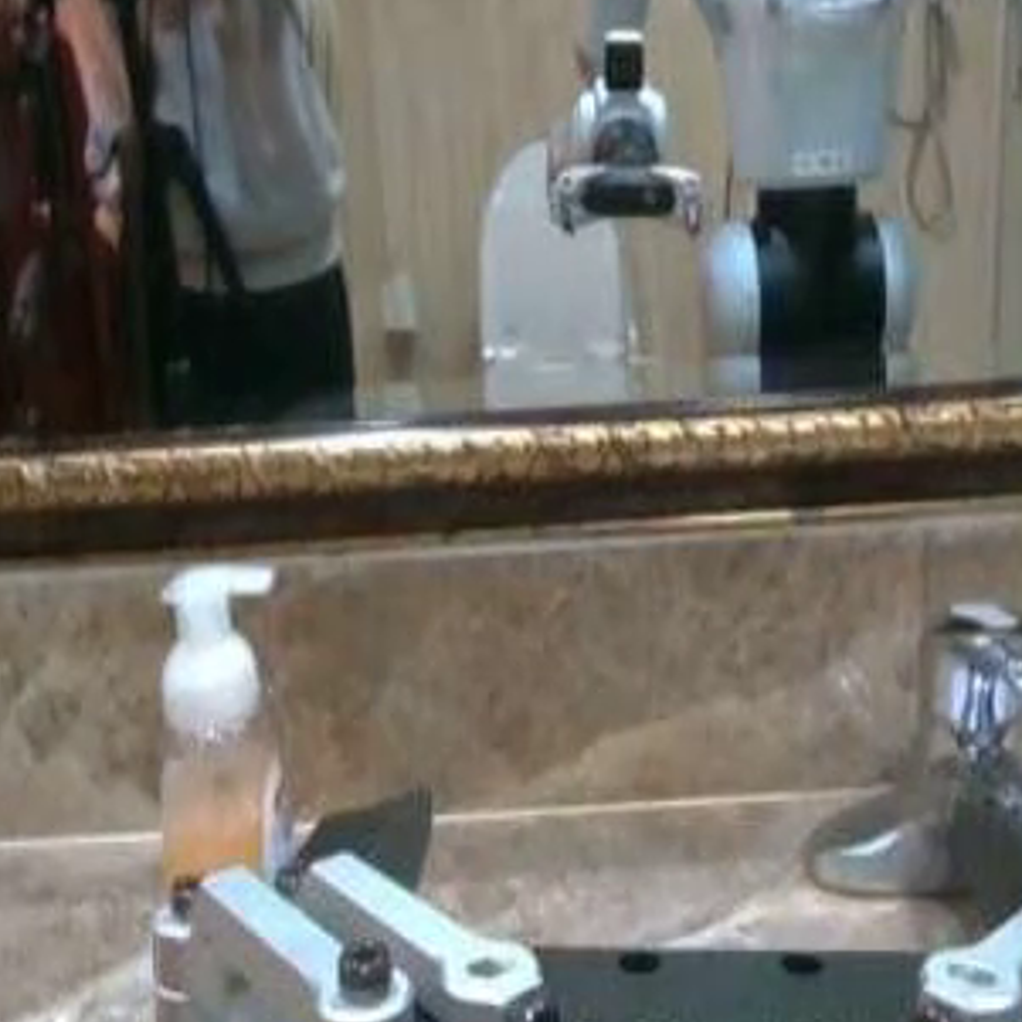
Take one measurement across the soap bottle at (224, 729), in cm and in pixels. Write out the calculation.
Physical size ≈ 4.5 cm
Edges: (167, 732), (276, 727)
Size in the image = √((276 − 167)² + (732 − 727)²) = 109 px
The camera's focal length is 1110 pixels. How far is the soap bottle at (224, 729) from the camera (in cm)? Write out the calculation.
Depth = focal length × physical size ÷ size in the image = 1110 × 4.5 ÷ 109 = 45.8 cm
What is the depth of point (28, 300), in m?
1.533
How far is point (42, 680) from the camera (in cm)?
55.9
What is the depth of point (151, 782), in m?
0.573
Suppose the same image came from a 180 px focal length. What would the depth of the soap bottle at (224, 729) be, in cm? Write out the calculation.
Depth = focal length × physical size ÷ size in the image = 180 × 4.5 ÷ 109 = 7.4 cm
